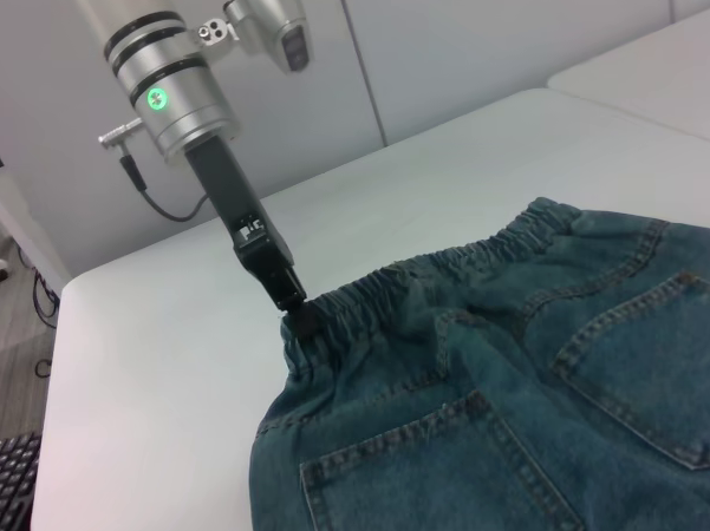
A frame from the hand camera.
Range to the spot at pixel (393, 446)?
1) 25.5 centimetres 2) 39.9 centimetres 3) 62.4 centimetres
2)
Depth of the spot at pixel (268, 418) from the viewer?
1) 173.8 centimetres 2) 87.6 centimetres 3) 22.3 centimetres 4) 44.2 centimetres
4)
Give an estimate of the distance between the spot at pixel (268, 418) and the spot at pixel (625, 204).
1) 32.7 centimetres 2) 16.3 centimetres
1)
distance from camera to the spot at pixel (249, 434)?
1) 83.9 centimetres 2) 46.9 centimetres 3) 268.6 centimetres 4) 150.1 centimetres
2)
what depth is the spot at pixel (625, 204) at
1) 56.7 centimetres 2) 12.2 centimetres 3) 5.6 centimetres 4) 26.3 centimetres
1)
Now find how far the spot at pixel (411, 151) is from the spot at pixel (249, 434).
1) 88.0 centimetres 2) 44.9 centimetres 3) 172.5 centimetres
2)
